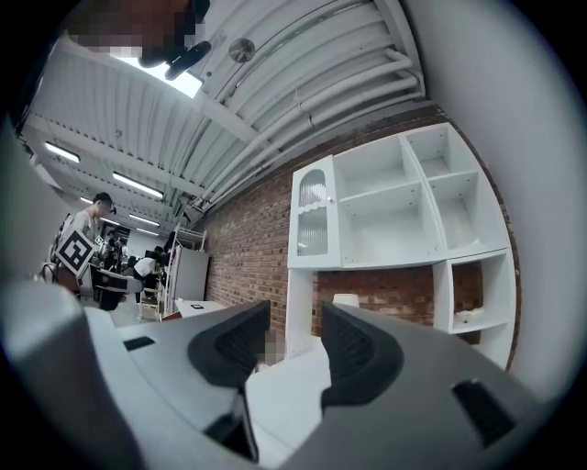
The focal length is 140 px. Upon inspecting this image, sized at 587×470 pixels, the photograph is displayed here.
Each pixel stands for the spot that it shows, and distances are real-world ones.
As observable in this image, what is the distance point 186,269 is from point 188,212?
6.668 feet

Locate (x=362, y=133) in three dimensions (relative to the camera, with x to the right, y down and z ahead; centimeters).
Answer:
(61.9, -92.4, 105.4)

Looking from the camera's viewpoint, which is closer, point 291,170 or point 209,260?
point 291,170

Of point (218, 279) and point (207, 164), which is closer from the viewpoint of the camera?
point (218, 279)

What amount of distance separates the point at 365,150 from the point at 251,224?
1464mm

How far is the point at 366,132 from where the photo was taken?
1.032 meters

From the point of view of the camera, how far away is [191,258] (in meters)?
2.009

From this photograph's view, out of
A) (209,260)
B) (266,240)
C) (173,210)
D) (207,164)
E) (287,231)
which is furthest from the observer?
(173,210)

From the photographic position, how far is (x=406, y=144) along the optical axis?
0.513 m

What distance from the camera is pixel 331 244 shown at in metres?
0.615

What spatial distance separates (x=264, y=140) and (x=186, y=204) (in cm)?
297.9

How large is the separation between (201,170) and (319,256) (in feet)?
9.218

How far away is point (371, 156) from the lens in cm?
71.4

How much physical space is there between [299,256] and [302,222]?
0.190 meters

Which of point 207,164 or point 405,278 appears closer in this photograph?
point 405,278

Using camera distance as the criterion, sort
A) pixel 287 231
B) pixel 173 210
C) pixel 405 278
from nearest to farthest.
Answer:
pixel 405 278 → pixel 287 231 → pixel 173 210

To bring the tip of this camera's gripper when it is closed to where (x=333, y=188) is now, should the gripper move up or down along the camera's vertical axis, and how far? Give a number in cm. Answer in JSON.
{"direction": "up", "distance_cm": 28.5}

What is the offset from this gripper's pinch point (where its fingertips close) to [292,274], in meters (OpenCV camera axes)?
(-0.014, 0.177, 0.636)

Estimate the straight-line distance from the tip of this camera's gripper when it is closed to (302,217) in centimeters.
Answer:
69.0

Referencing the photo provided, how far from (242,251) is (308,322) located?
1213 mm

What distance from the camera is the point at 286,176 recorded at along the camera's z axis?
154.5 centimetres

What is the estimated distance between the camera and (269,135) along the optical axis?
4.061 ft

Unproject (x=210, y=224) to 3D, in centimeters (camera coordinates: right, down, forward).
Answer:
(-195.2, -19.7, 287.4)

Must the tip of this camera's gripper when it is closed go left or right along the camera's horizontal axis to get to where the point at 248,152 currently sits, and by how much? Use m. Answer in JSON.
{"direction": "left", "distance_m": 0.556}

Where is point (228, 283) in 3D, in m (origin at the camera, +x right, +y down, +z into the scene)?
(-0.908, 0.678, 1.710)

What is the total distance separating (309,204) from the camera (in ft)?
2.516

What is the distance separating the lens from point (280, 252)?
126.7 cm
